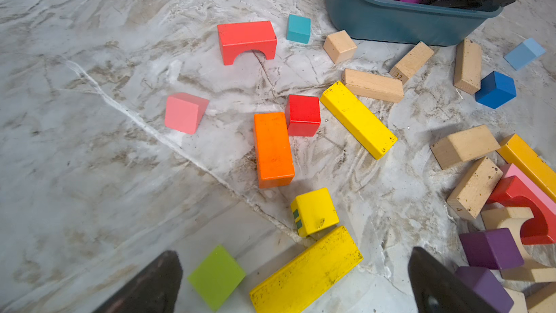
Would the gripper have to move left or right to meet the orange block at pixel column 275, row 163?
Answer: left
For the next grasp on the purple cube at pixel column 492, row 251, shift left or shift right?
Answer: right
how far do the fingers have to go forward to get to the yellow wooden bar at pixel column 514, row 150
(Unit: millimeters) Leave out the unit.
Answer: 166
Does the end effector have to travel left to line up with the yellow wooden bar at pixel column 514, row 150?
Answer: Nope
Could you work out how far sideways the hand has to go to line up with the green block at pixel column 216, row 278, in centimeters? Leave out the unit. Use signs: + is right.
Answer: -5.6
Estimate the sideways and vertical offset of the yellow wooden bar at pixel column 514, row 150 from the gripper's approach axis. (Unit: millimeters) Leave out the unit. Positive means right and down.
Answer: [257, 54]
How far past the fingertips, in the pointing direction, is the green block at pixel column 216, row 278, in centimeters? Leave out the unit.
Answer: 3.8
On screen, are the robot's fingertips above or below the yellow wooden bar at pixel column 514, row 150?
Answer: Below
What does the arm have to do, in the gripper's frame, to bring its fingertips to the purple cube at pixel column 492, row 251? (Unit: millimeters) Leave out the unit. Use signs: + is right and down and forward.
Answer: [169, 88, 69]
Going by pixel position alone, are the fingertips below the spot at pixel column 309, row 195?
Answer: Yep
